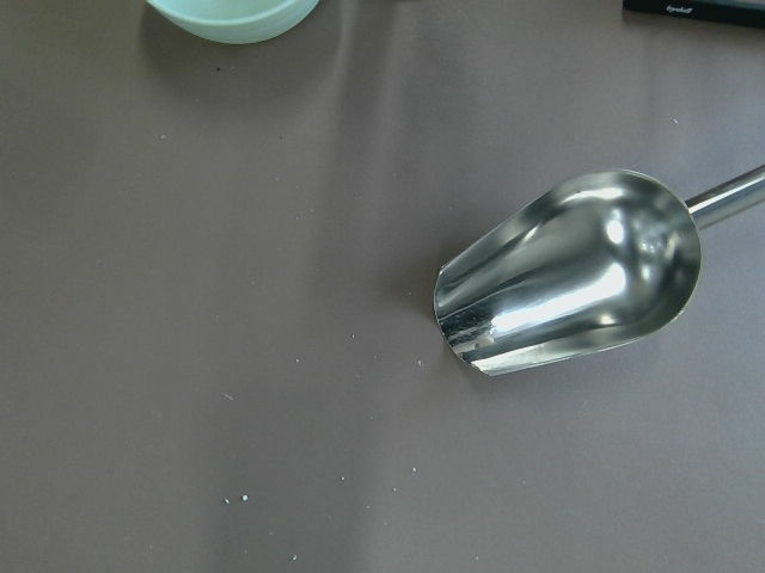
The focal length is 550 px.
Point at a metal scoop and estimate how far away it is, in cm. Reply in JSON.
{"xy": [574, 281], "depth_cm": 31.9}
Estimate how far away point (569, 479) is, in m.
0.327
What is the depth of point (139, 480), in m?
0.334
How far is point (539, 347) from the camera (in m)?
0.326
